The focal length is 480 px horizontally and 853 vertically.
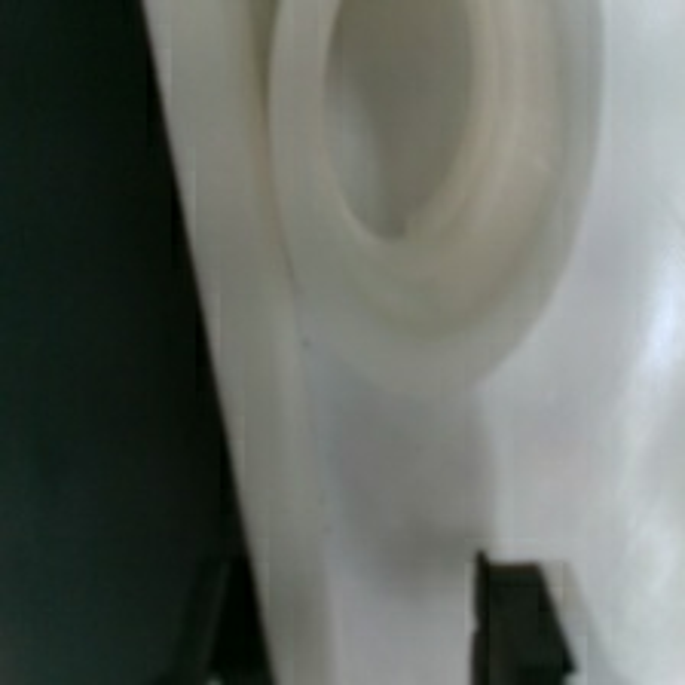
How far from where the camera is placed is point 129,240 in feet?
0.261

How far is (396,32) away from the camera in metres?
0.074

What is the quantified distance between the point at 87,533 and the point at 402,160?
69 millimetres

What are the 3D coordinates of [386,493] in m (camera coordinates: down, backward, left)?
(0.017, -0.092, -0.008)

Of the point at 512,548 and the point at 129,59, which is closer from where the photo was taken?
the point at 129,59

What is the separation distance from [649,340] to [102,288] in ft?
0.319

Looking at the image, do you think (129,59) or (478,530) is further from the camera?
(478,530)

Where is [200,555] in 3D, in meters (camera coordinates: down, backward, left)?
(0.023, -0.093, 0.028)

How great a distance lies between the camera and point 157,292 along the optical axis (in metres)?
0.082

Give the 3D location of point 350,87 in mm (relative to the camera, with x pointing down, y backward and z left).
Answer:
(-22, -75, 0)

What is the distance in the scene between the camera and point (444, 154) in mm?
78

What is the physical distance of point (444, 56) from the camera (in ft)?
0.247

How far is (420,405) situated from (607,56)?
0.045 metres

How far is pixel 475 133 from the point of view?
0.076 metres

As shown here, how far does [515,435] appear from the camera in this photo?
0.092 m

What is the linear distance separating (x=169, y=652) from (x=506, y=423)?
7.1 centimetres

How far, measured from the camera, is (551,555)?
98mm

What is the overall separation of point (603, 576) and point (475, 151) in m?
0.060

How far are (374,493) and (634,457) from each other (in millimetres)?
51

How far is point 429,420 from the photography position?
0.090 meters
